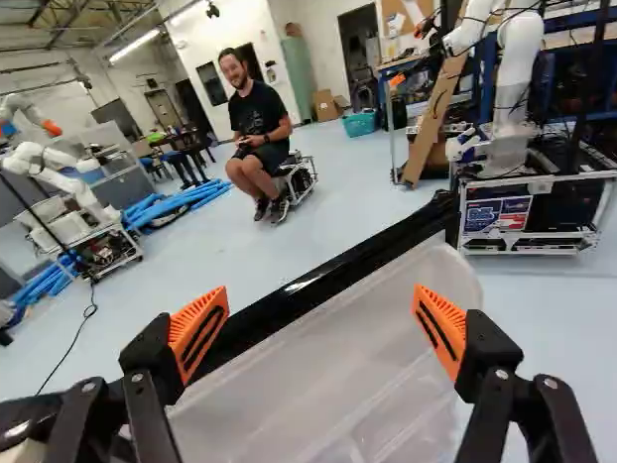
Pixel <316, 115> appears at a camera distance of 6855 mm.
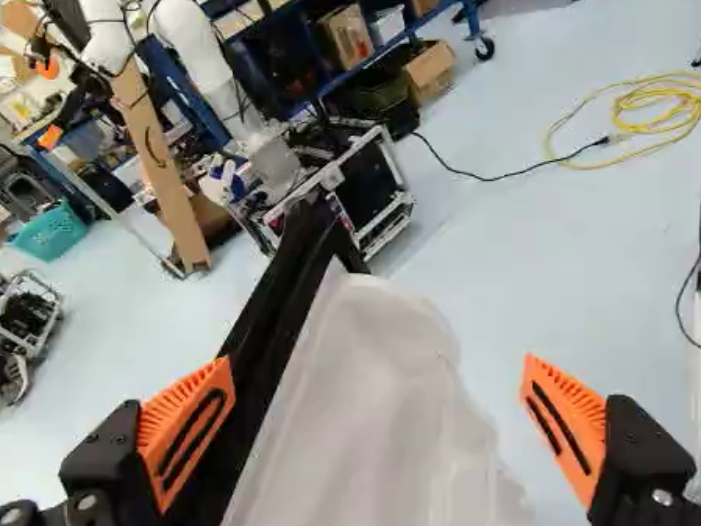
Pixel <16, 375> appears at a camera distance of 2205 mm.
